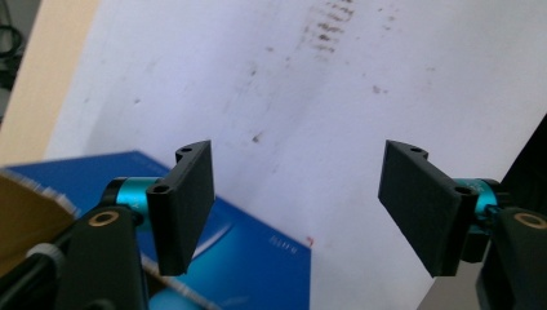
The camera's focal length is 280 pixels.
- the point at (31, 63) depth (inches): 14.4
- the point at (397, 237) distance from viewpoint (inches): 12.5
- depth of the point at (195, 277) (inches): 7.8
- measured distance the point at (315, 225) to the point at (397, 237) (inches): 3.7
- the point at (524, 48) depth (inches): 11.0
